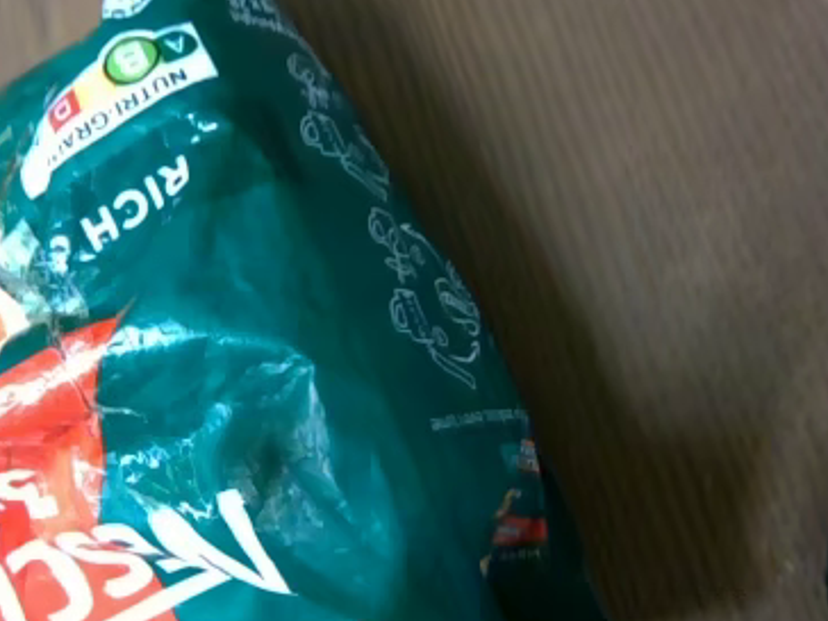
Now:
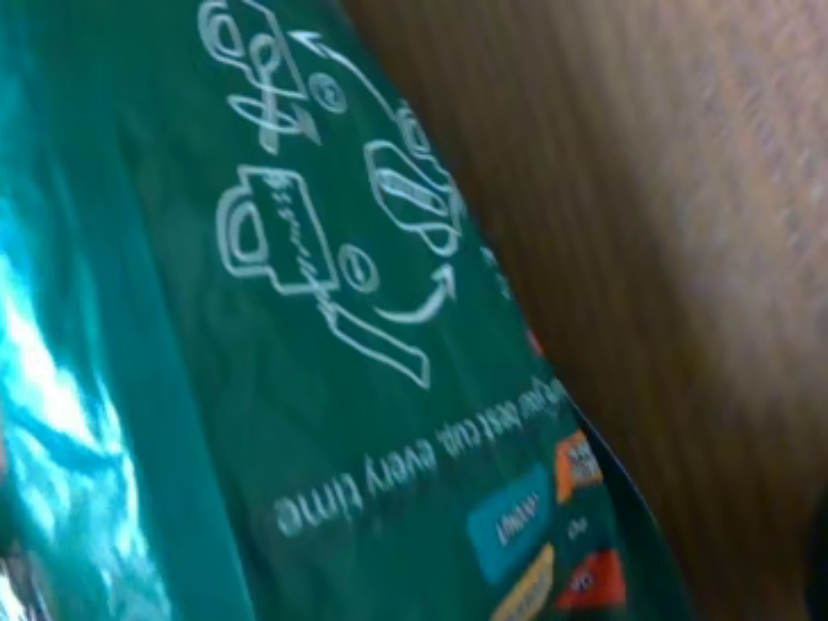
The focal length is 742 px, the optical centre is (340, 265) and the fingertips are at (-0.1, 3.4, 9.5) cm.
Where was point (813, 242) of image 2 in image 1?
[665, 306]
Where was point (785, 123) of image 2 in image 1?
[647, 243]
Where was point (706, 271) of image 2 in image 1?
[609, 323]
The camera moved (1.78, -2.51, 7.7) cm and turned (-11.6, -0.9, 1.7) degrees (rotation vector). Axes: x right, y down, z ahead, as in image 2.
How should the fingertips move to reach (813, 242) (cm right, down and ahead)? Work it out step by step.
Match in image 1: (665, 306)
Lens distortion: small
With the camera's turn undone = (665, 306) rotated by (11.6, 0.9, -1.7) degrees = (681, 145)
Disparity in x = 681 - 813 = -132 px
Pixels from centre = 681 - 340 = 341 px
Depth = (focal length * move right - pixels from centre * move ahead) / disparity = (742 * 1.78 - 341 * 7.7) / (-132) = (1320.76 - 2625.7) / (-132) = -1304.94 / (-132) = 9.9 cm
Right of the camera = (x - centre x) * depth / focal length = (813 - 340) * 9.9 / 742 = 6.3 cm
Down from the camera = (y - centre y) * depth / focal length = (242 - 265) * 9.9 / 742 = -0.3 cm
From the fingertips = (right, down, depth) - fingertips = (6.3, -0.3, 9.9) - (-0.1, 3.4, 9.5) = (6.4, -3.7, 0.4) cm
Between the fingers? no
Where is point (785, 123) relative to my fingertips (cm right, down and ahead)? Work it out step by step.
Match in image 1: (647, 243)
Lens distortion: small
With the camera's turn undone = (647, 243) rotated by (11.6, 0.9, -1.7) degrees = (667, 79)
Disparity in x = 667 - 785 = -118 px
Pixels from centre = 667 - 340 = 327 px
Depth = (focal length * move right - pixels from centre * move ahead) / disparity = (742 * 1.78 - 327 * 7.7) / (-118) = (1320.76 - 2517.9) / (-118) = -1197.14 / (-118) = 10.1 cm
Right of the camera = (x - centre x) * depth / focal length = (785 - 340) * 10.1 / 742 = 6.1 cm
Down from the camera = (y - centre y) * depth / focal length = (123 - 265) * 10.1 / 742 = -1.9 cm
From the fingertips = (right, down, depth) - fingertips = (6.1, -1.9, 10.1) - (-0.1, 3.4, 9.5) = (6.2, -5.3, 0.6) cm
Between the fingers? no
